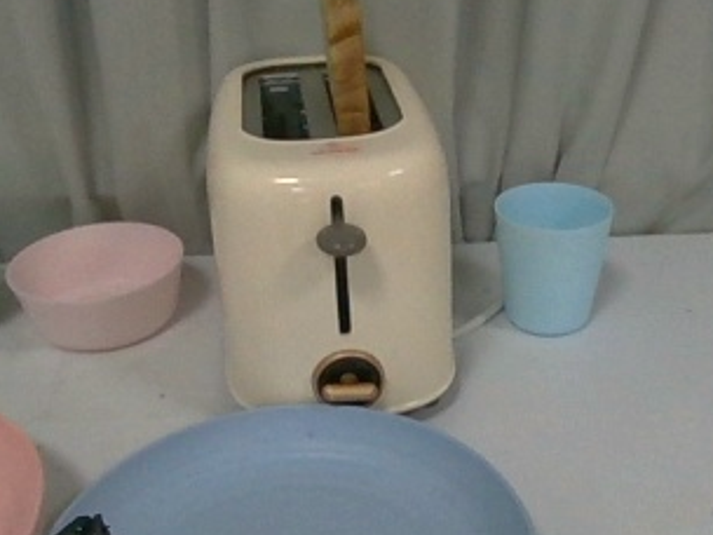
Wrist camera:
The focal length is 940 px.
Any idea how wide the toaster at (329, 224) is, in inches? 4.8 in
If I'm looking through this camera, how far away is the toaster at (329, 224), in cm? 46.5 cm
